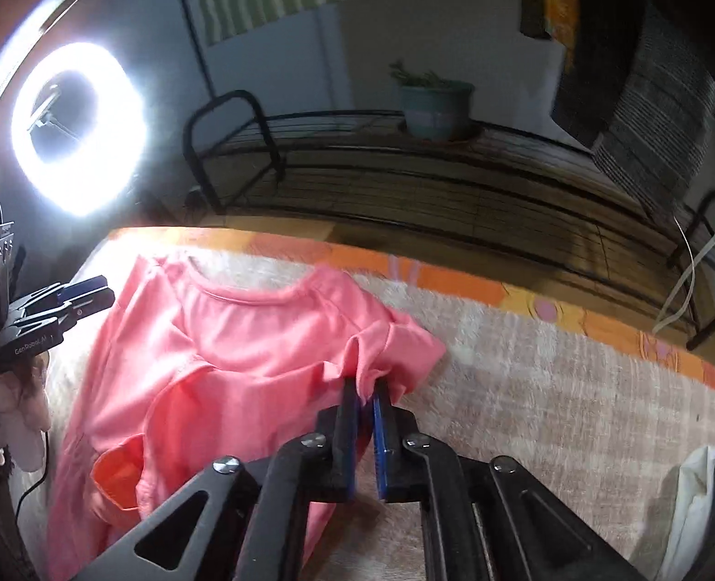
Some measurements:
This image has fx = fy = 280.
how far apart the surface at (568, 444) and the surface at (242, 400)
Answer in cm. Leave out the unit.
15.0
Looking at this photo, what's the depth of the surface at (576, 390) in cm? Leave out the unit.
9.6
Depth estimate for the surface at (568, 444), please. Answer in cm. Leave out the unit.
8.2
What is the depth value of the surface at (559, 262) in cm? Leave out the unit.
53.9
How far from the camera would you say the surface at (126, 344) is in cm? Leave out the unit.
15.6
